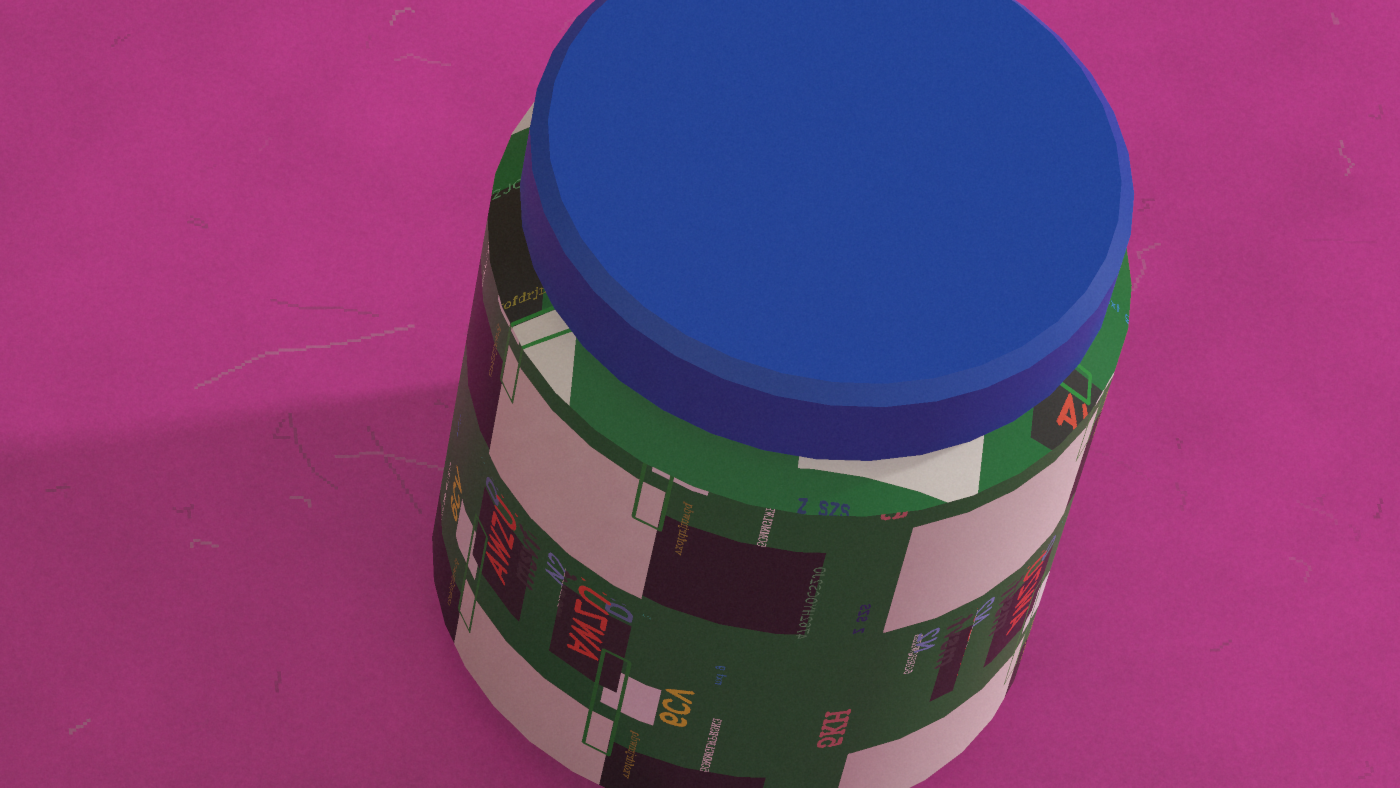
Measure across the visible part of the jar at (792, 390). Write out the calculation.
Actual span ~ 8.1 cm
Endpoints: (467, 334), (1091, 442)
Apparent span = sqrt((1091 - 467)**2 + (442 - 334)**2) = 633 px
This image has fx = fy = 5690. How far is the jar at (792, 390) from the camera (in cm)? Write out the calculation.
Depth = focal length * actual span / apparent span = 5690 * 8.1 / 633 = 72.8 cm
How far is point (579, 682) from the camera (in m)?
0.735
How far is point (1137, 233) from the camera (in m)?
0.827
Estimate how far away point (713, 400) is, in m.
0.685
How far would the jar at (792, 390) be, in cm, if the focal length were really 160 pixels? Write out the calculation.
Depth = focal length * actual span / apparent span = 160 * 8.1 / 633 = 2.0 cm
